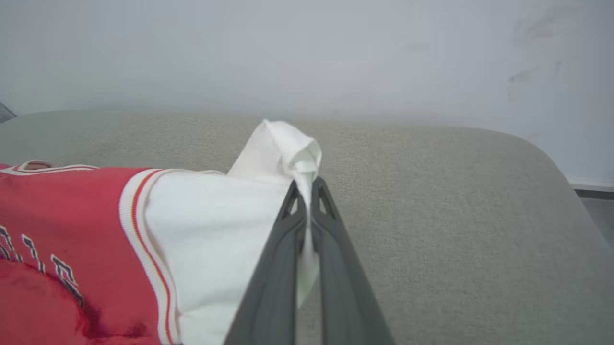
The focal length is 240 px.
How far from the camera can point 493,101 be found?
18.56 inches

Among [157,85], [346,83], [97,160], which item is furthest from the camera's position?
[157,85]

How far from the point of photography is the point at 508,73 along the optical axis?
426mm

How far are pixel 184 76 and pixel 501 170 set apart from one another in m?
0.627

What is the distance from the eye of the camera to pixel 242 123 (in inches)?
15.71

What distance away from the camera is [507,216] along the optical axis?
0.268 metres

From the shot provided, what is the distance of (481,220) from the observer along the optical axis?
0.869ft

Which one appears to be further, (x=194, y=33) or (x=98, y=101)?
(x=98, y=101)

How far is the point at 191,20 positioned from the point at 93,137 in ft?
0.910

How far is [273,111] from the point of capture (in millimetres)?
573

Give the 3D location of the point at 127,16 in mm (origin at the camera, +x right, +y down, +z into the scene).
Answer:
(-353, -305, 448)

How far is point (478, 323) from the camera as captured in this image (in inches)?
7.95

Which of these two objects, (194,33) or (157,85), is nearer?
(194,33)

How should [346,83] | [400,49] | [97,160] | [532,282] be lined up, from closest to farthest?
[532,282] < [97,160] < [400,49] < [346,83]

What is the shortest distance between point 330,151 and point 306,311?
8.09 inches

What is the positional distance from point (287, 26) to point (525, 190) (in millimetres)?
451

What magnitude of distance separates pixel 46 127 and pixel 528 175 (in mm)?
827

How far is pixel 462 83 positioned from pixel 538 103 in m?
0.172

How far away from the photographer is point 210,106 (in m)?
0.588

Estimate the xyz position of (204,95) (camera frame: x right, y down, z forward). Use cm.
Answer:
(-24.4, -18.1, 56.4)

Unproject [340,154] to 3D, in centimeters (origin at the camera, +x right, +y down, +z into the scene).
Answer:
(5.0, -2.2, 33.6)

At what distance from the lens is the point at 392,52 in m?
0.434

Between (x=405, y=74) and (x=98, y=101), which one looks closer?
(x=405, y=74)
